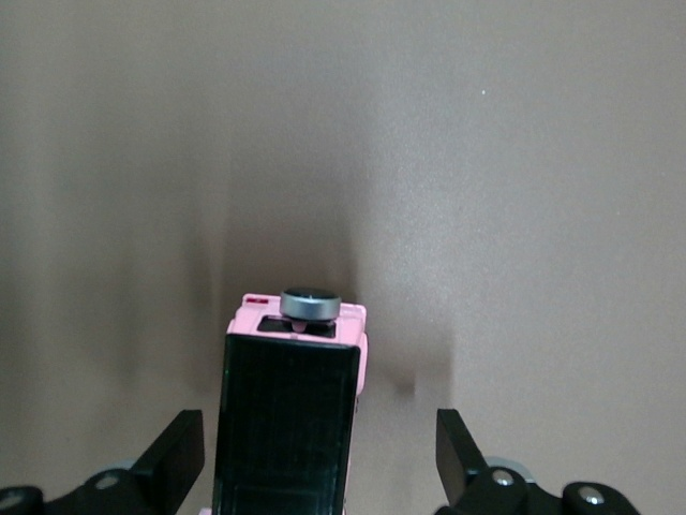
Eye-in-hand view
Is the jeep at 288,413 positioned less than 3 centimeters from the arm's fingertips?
No.
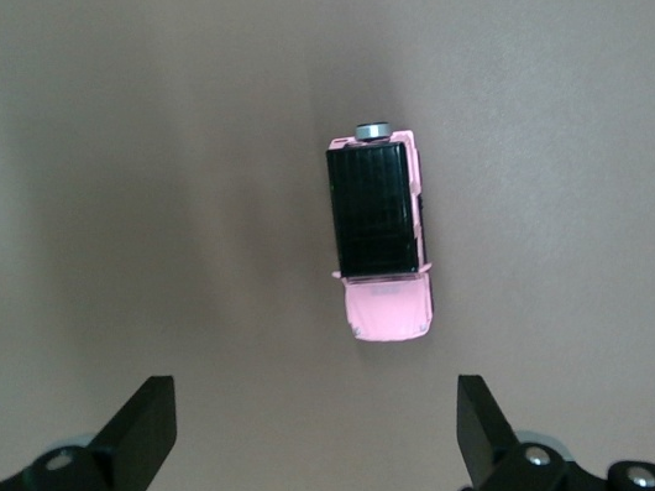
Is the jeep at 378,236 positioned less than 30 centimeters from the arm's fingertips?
Yes.
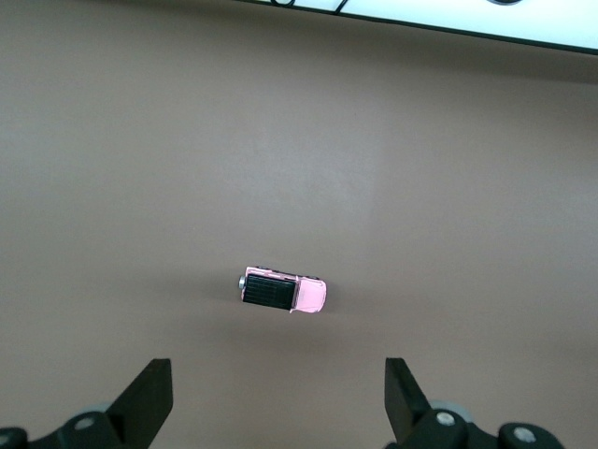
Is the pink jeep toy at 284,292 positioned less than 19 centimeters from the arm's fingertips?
No.
